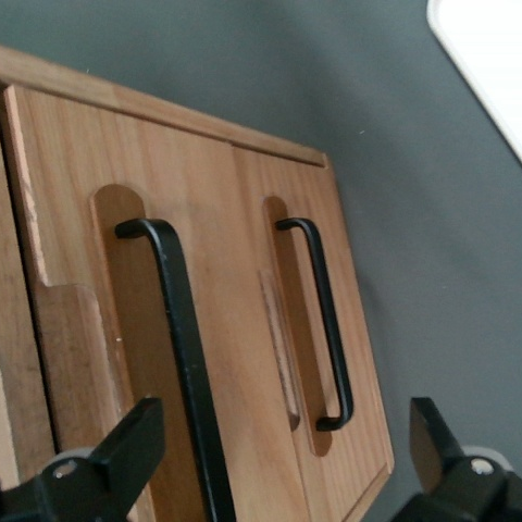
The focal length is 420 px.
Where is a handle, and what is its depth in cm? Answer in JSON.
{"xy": [198, 402], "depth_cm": 18.7}
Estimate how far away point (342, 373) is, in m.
0.336
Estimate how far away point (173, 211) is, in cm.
24.5
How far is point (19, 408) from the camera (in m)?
0.161
